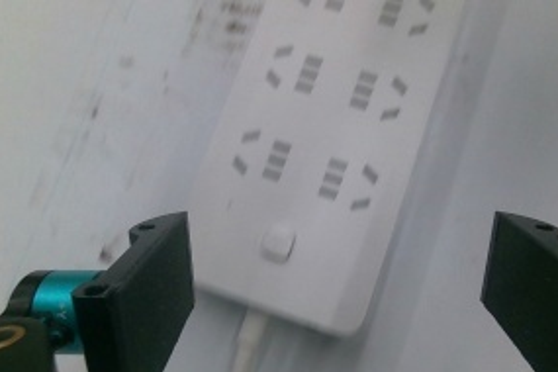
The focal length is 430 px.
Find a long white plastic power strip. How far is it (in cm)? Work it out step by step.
Position in the image: (306, 171)
Endpoints: (226, 111), (410, 171)
Size in pixels = sqrt((410 - 226)^2 + (171 - 111)^2) = 194 px
Physical size: about 8.3 cm
Distance = focal length * physical size / size in pixels = 430 * 8.3 / 194 = 18.4 cm
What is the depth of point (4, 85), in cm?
22.5
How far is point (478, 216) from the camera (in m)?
0.200
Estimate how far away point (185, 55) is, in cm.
22.2
